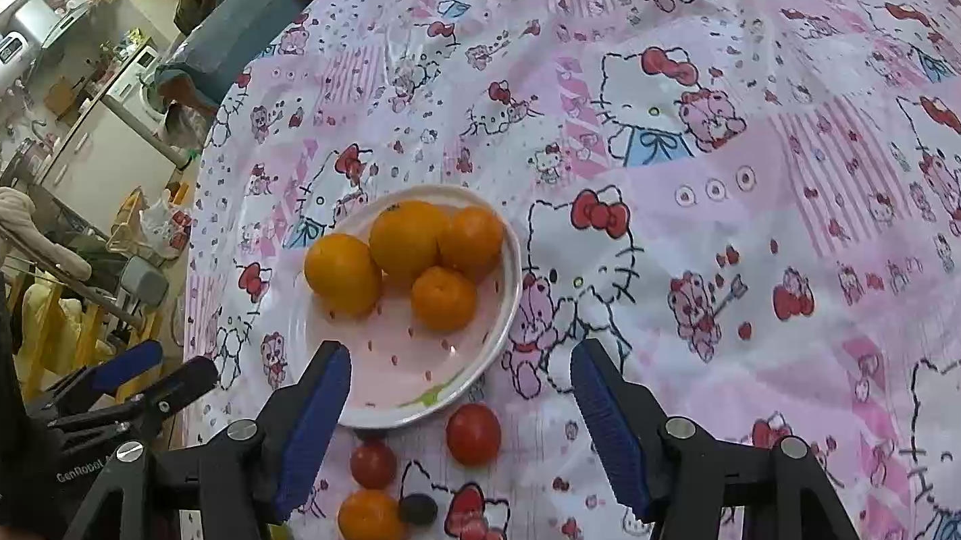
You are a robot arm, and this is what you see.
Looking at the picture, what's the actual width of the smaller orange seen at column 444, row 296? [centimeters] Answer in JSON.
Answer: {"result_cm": 4.5}
